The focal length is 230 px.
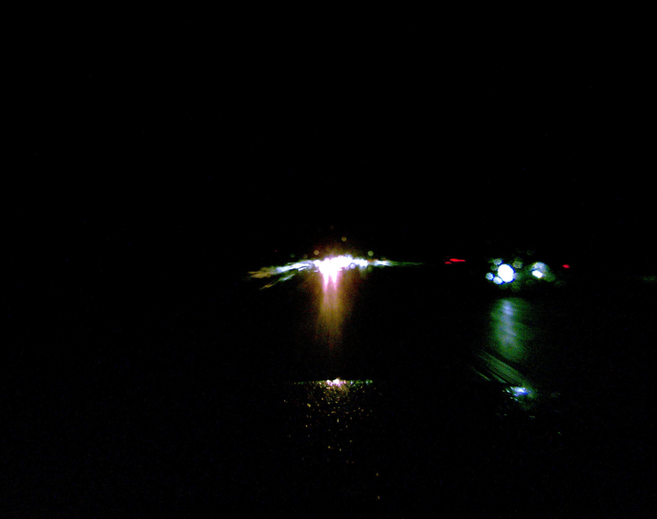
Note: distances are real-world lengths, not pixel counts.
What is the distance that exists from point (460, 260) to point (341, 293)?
7.31 metres

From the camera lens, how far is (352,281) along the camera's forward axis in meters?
17.5

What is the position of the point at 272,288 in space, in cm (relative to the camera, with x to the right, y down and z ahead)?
(-366, 163, 1461)

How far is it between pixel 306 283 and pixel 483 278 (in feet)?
35.0

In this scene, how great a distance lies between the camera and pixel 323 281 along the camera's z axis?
1811cm

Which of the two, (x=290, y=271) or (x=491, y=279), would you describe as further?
(x=290, y=271)

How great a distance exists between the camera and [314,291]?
12428mm

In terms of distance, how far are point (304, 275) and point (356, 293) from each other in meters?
15.6

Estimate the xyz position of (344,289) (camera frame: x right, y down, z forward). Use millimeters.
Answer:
(821, 1520, 13054)

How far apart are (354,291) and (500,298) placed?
605 centimetres

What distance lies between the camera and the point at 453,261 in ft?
43.0

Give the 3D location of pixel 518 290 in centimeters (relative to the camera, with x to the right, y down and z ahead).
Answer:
(861, 130, 1054)

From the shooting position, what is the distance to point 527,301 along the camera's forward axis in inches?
318

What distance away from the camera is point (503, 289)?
35.9 feet

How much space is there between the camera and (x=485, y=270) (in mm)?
11367

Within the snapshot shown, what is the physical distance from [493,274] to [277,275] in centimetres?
1850

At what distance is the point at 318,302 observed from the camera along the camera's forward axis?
9.11 meters

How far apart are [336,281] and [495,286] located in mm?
9619

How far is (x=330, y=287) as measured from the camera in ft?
46.3
